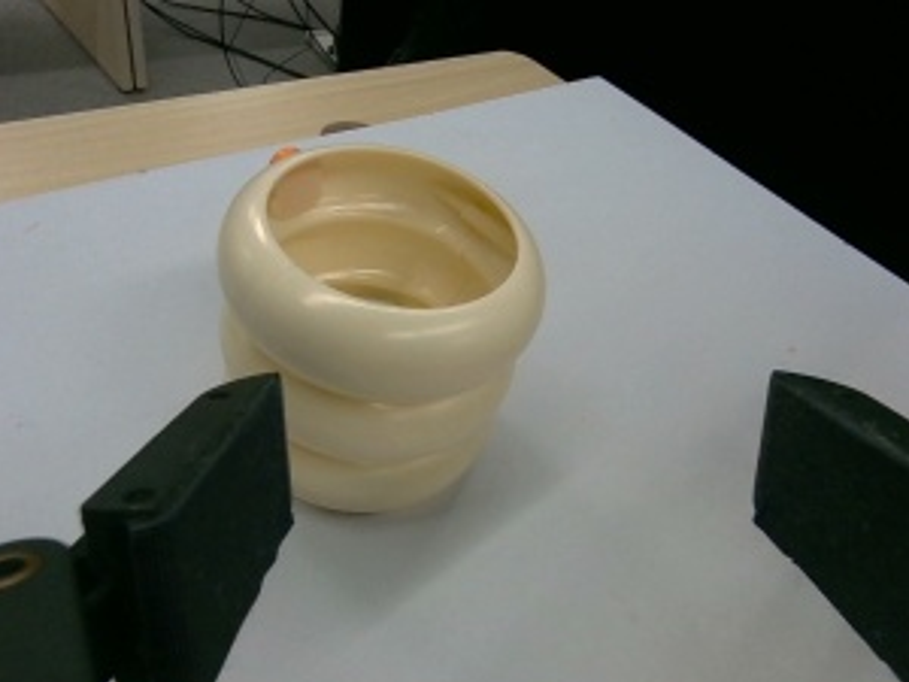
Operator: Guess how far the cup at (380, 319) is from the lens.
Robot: 17.9 cm from the camera.
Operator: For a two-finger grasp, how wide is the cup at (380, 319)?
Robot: Best guess: 10.0 cm.
